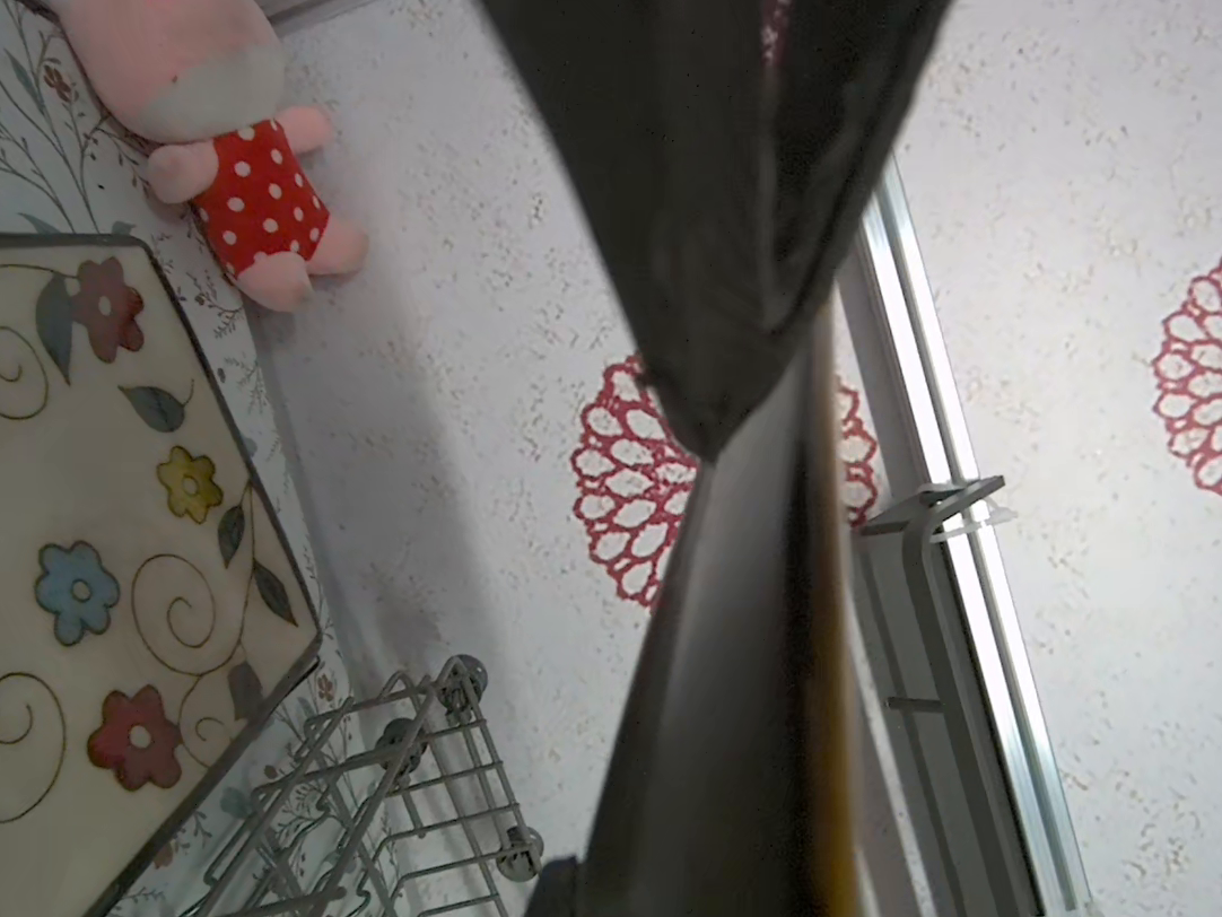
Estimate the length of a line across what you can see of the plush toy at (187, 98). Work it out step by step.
Physical size ≈ 9.4 cm
Edges: (134, 132), (279, 43)
Size in the image = √((279 − 134)² + (132 − 43)²) = 170 px
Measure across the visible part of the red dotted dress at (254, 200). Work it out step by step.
Physical size ≈ 6.7 cm
Edges: (201, 224), (307, 178)
Size in the image = √((307 − 201)² + (224 − 178)²) = 116 px
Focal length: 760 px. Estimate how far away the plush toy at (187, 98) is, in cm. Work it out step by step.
Depth = focal length × physical size ÷ size in the image = 760 × 9.4 ÷ 170 = 42.0 cm
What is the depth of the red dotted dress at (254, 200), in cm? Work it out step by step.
Depth = focal length × physical size ÷ size in the image = 760 × 6.7 ÷ 116 = 43.9 cm
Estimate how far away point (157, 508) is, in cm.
33.4
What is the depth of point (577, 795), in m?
0.55
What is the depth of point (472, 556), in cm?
54.2
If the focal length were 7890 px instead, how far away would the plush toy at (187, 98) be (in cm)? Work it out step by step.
Depth = focal length × physical size ÷ size in the image = 7890 × 9.4 ÷ 170 = 436.3 cm
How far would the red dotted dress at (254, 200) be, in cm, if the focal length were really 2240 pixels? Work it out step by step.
Depth = focal length × physical size ÷ size in the image = 2240 × 6.7 ÷ 116 = 129.4 cm
